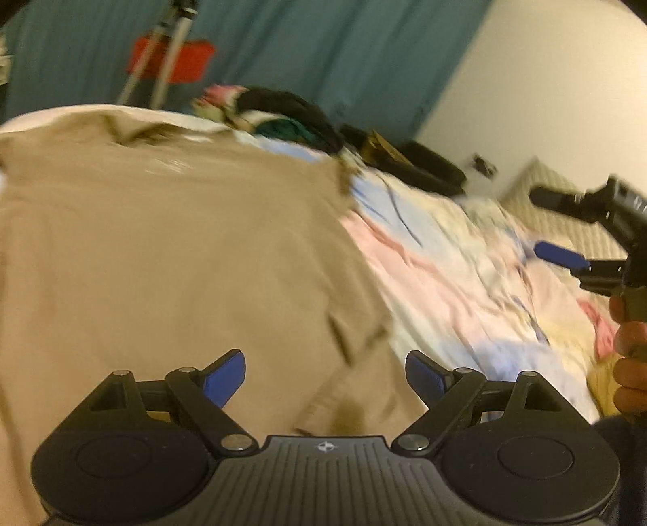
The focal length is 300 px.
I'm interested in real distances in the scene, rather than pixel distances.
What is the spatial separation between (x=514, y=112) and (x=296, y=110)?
138.9 centimetres

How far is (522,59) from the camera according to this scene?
4.243ft

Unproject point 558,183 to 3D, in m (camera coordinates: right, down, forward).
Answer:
(1.246, -0.510, 1.205)

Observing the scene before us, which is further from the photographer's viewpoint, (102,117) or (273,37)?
(273,37)

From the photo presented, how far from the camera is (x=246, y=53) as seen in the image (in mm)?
1253

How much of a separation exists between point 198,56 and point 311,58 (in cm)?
72.8

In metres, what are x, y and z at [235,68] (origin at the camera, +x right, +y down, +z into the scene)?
(-0.491, -1.144, 1.297)

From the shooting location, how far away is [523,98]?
136.8 cm

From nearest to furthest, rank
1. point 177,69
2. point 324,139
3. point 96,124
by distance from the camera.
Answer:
1. point 96,124
2. point 177,69
3. point 324,139

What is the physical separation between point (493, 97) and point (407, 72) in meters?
0.615

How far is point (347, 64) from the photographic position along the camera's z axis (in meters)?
1.499

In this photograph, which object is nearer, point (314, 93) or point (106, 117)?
point (106, 117)

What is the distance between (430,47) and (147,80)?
1769 mm

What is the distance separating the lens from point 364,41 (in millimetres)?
1398

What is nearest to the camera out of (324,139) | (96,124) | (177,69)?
(96,124)

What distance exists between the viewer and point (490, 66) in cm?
149.0

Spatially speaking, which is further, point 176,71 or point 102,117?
point 176,71

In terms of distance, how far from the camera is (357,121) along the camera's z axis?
183.8 cm

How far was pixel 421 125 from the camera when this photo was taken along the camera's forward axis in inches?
79.34

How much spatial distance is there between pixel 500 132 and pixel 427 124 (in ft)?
2.003

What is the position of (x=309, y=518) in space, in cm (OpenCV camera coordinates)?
(-0.3, 4.2, 4.1)

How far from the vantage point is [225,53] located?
3.969 feet

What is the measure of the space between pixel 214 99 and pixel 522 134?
1.777 m
